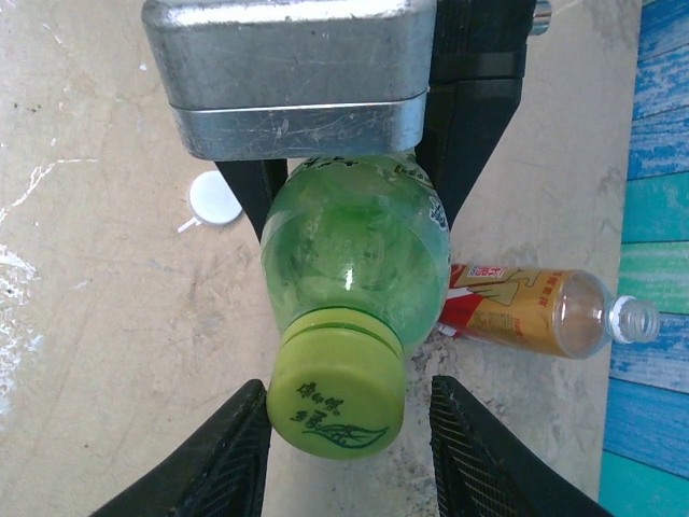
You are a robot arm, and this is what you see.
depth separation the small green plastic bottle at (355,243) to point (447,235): 2.2 cm.
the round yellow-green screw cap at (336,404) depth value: 8.7 cm.
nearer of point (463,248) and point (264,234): Point (264,234).
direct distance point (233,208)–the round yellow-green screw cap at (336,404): 24.9 cm.
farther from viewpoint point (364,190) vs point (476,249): Point (476,249).
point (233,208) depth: 31.3 cm.
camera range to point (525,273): 32.7 cm.
